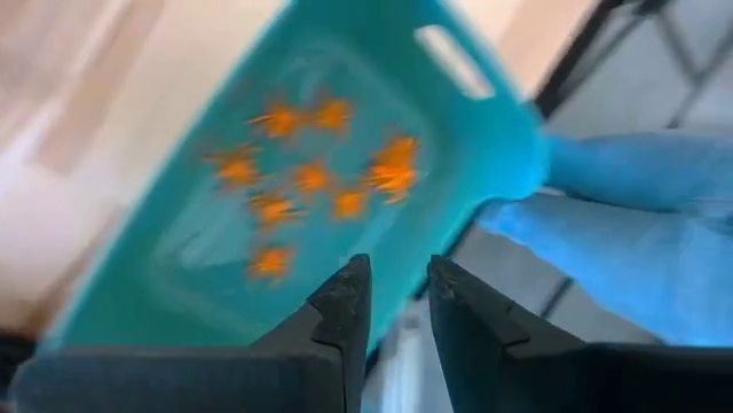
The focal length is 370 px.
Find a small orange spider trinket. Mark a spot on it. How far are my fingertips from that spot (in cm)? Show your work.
Where the fingertips would meet: at (403, 274), depth ≈ 11.0 cm
Small orange spider trinket: at (273, 257), depth ≈ 22.6 cm
Forward = object depth - fingertip depth = 22.6 - 11.0 = 11.6 cm
Right of the fingertips ≈ -6.8 cm
Down from the fingertips ≈ 1.0 cm
Total distance = √(forward² + right² + down²) = √(11.6² + (-6.8)² + 1.0²) = 13.5 cm
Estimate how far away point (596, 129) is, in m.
1.464
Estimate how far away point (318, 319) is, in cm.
6.7
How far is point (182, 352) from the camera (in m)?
0.035
